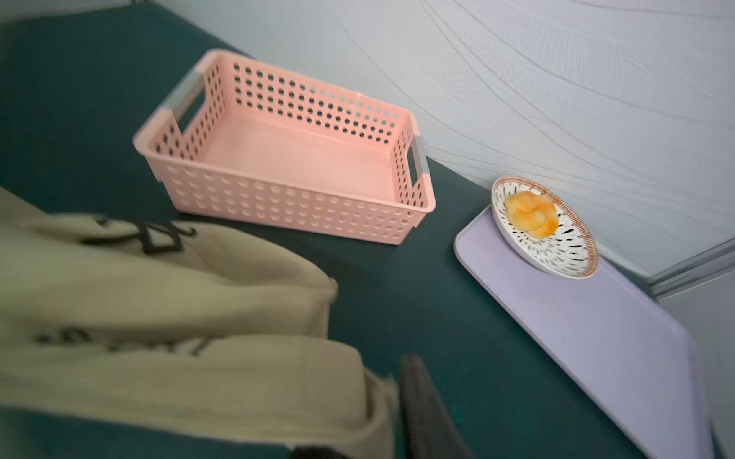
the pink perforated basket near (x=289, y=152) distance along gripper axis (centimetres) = 36.3
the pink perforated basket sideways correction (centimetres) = left: 14.1
